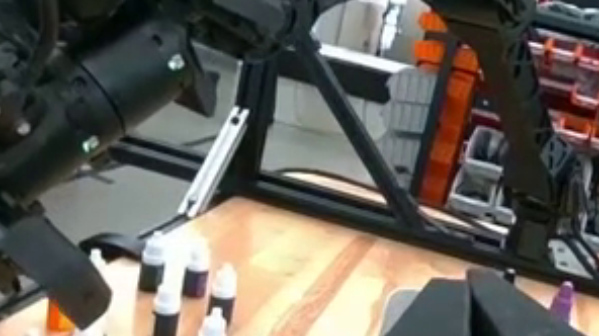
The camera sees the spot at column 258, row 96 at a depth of 31.0in.
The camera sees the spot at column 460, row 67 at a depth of 92.5in.
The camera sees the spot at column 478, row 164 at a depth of 89.8in.
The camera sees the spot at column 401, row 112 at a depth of 97.7in.
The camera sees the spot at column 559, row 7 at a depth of 81.3in.
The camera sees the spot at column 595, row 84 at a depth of 76.5in.
